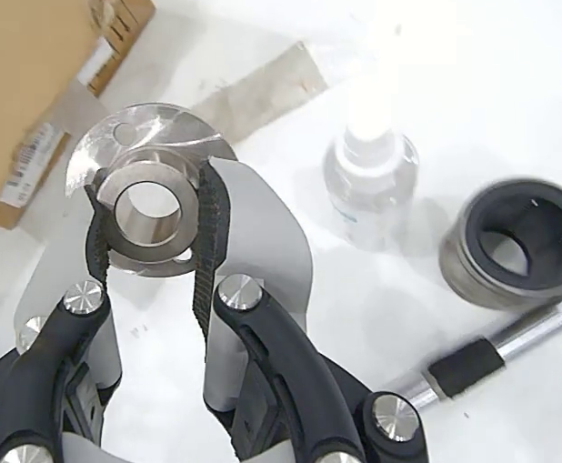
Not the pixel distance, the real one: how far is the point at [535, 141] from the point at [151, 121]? Around 244 mm, point to point.
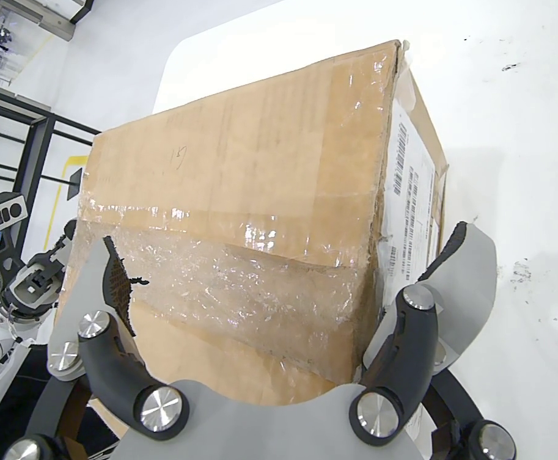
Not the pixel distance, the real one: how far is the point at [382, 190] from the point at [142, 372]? Around 97 mm, point to point.
